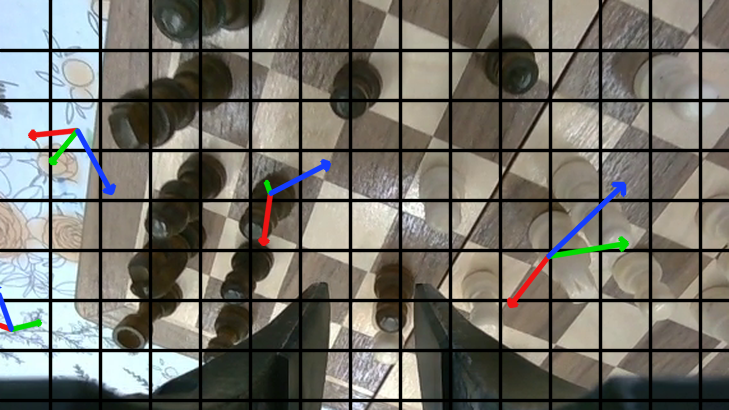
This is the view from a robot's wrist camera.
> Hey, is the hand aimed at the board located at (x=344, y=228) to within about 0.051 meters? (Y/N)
Y
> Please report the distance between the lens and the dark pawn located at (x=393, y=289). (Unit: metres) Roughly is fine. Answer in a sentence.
The range from the camera to the dark pawn located at (x=393, y=289) is 0.19 meters.
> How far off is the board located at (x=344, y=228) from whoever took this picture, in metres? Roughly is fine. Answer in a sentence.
From where the picture was taken, the board located at (x=344, y=228) is about 0.19 meters away.
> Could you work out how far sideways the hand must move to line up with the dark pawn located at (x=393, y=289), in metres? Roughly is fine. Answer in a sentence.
The horizontal offset in the image from the tool tip to the dark pawn located at (x=393, y=289) is 0.01 meters to the right.
